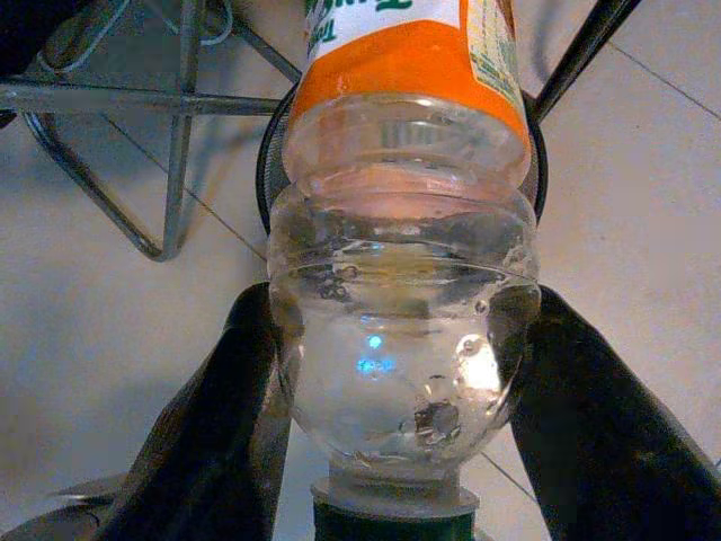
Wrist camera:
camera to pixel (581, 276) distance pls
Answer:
614 mm
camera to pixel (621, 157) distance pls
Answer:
621 mm
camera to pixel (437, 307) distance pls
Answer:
75 mm
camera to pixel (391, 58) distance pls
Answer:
80 mm
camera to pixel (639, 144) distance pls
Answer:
619 mm
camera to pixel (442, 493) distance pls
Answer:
80 mm
